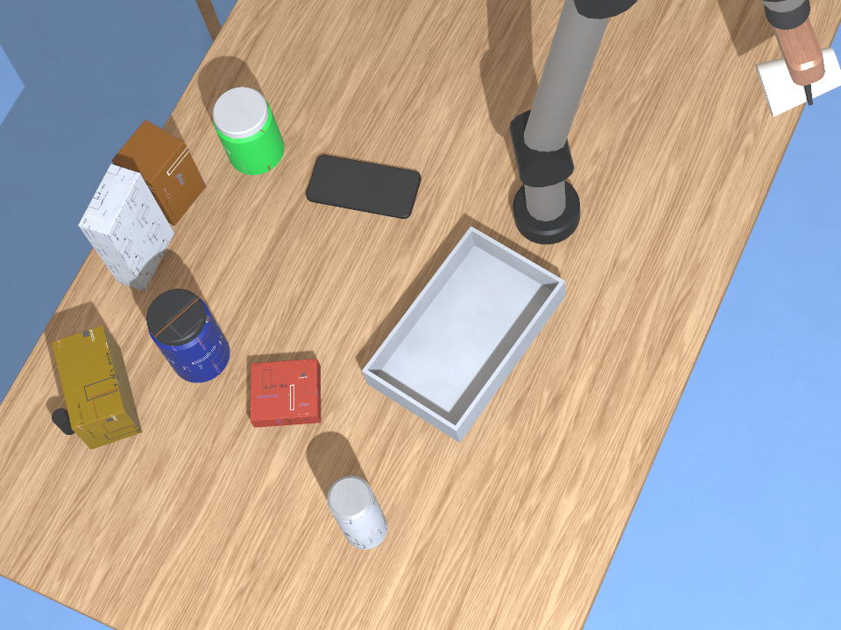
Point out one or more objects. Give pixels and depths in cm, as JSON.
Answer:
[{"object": "jar", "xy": [187, 335], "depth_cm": 186.6}, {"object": "tray", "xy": [464, 333], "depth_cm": 196.9}]

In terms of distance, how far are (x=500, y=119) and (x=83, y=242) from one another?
127.4cm

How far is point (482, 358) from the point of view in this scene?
195.3cm

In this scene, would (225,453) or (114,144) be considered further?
(114,144)

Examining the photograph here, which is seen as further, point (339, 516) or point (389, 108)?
point (389, 108)

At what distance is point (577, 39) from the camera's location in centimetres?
162.6

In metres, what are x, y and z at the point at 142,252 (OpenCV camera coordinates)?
(-0.359, -0.081, 2.004)

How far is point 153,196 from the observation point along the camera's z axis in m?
2.017

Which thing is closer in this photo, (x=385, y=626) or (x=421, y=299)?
(x=385, y=626)

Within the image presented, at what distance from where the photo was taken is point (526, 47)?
6.999 feet

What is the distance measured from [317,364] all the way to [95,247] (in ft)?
1.038

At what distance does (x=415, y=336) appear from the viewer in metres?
1.976

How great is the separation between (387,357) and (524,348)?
0.566 ft

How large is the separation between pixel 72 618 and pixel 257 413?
1041mm

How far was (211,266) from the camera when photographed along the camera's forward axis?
2.053 meters

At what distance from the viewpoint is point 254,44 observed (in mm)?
2187

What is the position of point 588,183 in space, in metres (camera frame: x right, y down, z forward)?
(0.220, -0.173, 2.039)

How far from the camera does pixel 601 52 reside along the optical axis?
2.116 m
